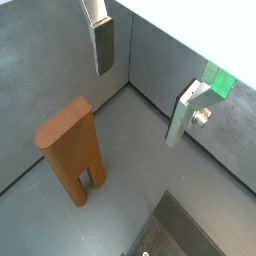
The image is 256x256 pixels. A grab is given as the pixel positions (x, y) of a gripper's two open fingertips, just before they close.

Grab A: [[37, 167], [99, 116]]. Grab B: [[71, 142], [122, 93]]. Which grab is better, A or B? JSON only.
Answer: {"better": "A", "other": "finger_hits_object"}

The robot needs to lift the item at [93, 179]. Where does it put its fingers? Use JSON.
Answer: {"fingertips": [[36, 170], [100, 116]]}

